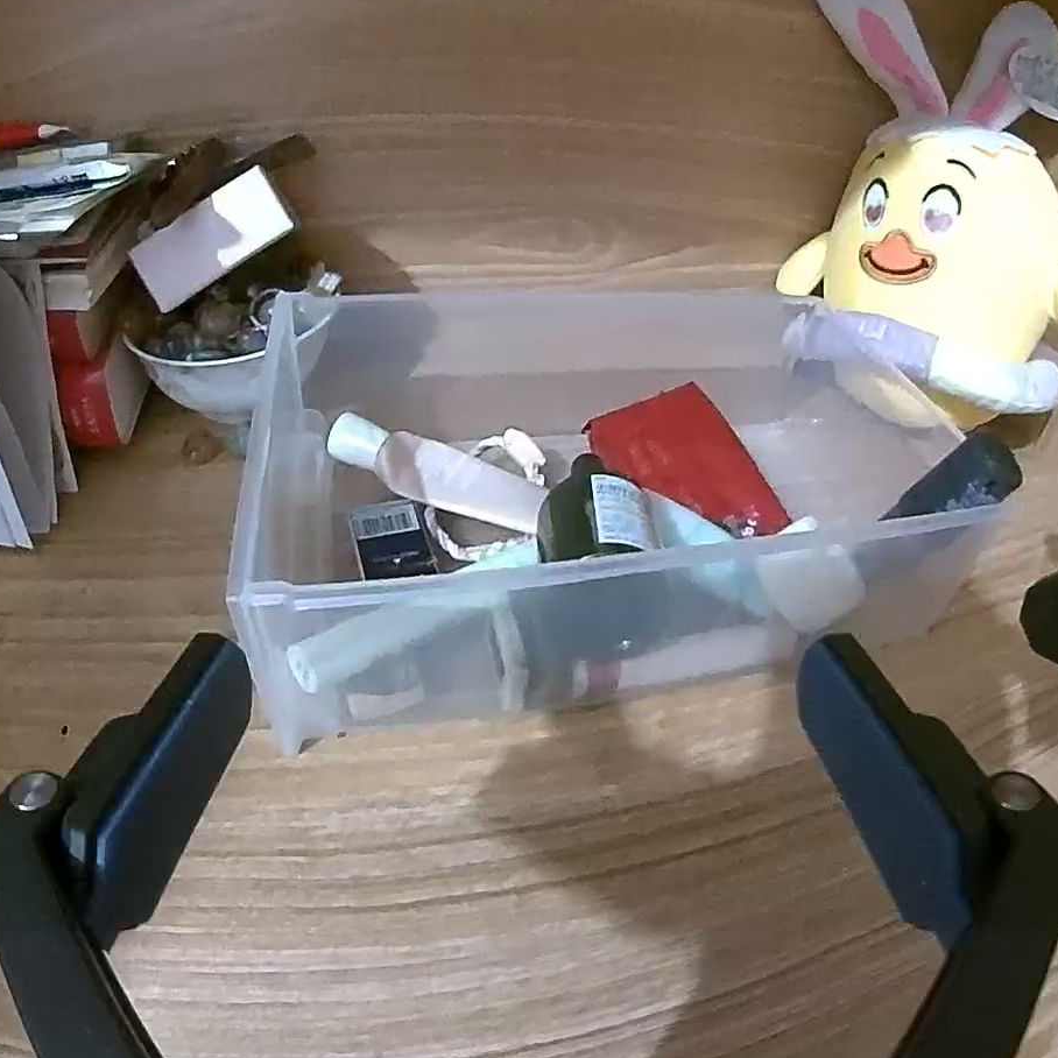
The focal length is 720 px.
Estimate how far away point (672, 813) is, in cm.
19.7
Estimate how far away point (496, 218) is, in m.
0.388
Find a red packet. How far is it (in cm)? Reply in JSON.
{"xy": [671, 441], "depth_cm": 30.1}
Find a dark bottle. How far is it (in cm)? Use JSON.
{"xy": [593, 514], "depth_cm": 21.8}
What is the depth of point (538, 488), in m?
0.294
